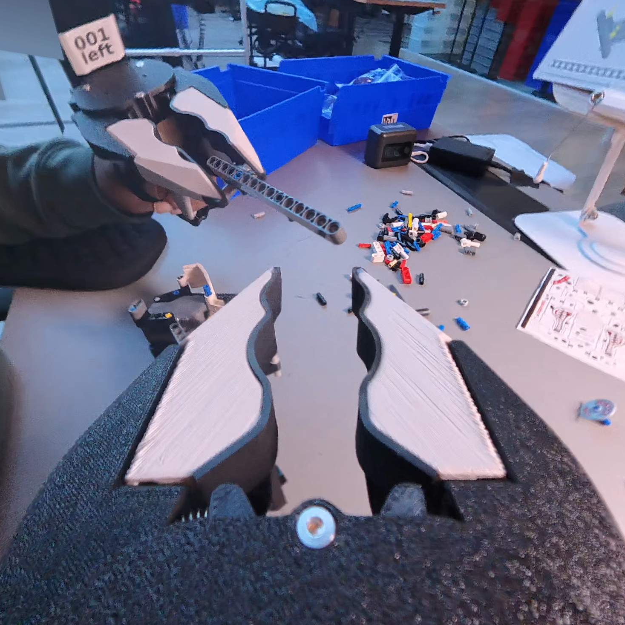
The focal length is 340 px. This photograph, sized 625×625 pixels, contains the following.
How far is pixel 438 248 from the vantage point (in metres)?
0.429

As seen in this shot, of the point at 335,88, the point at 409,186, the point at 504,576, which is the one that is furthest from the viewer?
the point at 335,88

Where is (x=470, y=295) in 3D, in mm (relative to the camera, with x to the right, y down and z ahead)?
(173, -19, 369)

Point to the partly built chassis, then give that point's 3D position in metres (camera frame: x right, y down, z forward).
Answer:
(172,314), at (-0.105, 0.001, 0.261)

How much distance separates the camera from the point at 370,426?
0.072 metres

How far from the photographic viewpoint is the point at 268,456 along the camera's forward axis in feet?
0.245

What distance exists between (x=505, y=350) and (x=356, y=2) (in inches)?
149.13

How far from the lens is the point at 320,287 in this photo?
1.209 feet

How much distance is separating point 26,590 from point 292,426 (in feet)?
0.706

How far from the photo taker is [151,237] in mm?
390

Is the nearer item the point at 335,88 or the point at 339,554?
the point at 339,554

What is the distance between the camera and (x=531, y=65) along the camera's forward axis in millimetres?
4126

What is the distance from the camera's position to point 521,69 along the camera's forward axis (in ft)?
13.724

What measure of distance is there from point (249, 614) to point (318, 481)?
202 mm

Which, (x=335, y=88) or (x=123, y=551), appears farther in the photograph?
(x=335, y=88)

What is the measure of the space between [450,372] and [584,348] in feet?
1.068

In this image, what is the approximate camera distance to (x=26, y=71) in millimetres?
3245

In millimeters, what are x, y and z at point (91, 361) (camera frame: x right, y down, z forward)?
(-183, 41, 292)
